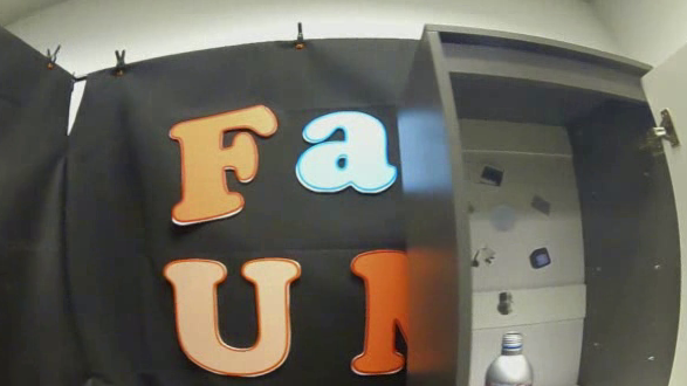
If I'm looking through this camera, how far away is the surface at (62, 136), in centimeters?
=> 91.9 centimeters
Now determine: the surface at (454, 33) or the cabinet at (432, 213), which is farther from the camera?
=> the cabinet at (432, 213)
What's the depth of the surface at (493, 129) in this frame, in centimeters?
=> 77.9 centimeters
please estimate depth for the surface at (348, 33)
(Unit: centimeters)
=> 135.5 centimeters
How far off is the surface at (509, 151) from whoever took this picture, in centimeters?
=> 76.2 centimeters
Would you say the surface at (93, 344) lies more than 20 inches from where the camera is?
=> yes
